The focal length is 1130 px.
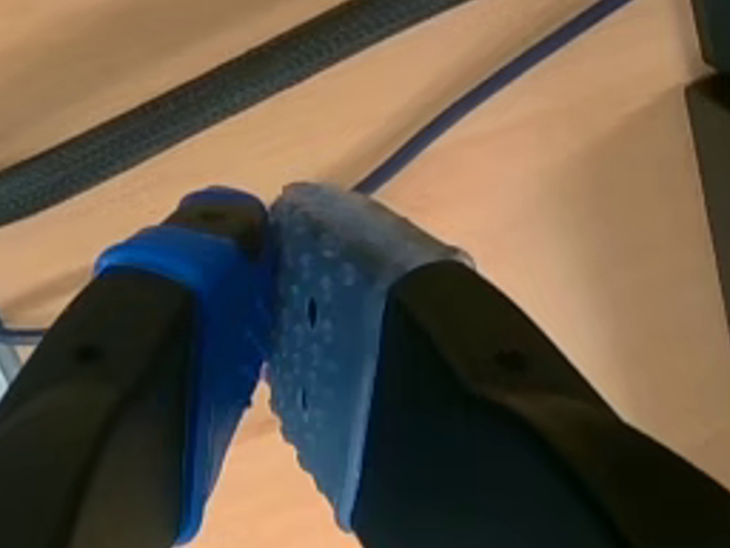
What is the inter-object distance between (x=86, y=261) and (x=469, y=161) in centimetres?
12.4

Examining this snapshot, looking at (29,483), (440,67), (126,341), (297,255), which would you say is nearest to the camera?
(29,483)

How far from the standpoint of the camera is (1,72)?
1.042ft

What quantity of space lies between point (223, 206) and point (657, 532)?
0.214 ft

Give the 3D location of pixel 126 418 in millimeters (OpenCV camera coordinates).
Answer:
(-18, 11, 87)

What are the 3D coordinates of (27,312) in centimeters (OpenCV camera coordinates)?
(-10.9, 1.3, 35.3)

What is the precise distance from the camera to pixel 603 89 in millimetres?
360

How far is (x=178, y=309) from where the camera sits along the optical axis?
102mm

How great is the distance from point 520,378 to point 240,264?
35 mm

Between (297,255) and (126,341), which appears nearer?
(126,341)

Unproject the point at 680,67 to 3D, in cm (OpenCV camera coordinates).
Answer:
(9.5, -6.4, 36.2)

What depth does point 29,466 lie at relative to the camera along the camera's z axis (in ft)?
0.252

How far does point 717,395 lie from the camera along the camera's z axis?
419mm

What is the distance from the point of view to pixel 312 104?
1.122 feet

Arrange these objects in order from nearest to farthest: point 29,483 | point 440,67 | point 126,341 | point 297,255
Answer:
point 29,483 < point 126,341 < point 297,255 < point 440,67

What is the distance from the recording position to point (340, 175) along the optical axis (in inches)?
13.93

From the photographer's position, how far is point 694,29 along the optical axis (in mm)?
358

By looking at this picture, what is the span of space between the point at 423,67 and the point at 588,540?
0.277 meters

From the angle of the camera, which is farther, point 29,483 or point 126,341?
point 126,341

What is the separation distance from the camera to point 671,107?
1.206ft

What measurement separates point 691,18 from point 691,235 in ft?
0.239

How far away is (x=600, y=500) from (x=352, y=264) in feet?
0.134
